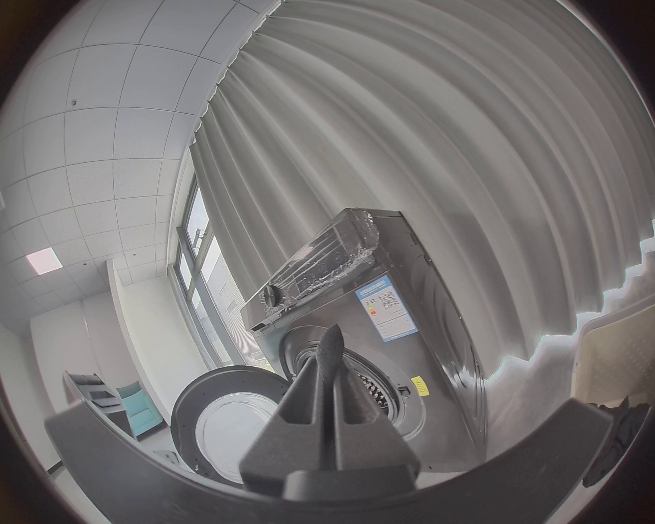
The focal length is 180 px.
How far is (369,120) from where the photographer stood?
0.63 metres

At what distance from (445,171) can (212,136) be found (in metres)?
1.81

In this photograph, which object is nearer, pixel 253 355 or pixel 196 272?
pixel 253 355

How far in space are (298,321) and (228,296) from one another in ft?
7.05

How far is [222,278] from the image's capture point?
211.5cm

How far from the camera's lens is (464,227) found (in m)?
0.53

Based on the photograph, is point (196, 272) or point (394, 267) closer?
point (394, 267)

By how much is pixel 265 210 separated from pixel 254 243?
8.99 inches

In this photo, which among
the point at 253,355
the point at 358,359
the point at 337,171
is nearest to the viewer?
the point at 358,359

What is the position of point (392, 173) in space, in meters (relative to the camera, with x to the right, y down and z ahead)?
(0.247, -0.339, 0.617)

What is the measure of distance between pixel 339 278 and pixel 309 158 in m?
0.72

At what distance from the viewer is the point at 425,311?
0.942 feet

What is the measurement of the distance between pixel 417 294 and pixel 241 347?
2.72 metres

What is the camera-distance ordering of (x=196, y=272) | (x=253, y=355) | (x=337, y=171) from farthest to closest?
1. (x=196, y=272)
2. (x=253, y=355)
3. (x=337, y=171)

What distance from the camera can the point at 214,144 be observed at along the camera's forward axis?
1.19m

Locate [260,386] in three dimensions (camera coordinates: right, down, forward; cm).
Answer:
(-21.6, 39.8, 47.1)

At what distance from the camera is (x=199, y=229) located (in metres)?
2.00

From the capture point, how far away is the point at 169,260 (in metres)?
2.88

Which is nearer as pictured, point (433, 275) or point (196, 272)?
point (433, 275)

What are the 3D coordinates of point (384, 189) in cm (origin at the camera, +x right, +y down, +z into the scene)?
(21.3, -27.2, 62.2)

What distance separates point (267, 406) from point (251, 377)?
10.8 centimetres

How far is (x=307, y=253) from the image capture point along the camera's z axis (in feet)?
1.17

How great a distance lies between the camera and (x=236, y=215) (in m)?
1.18
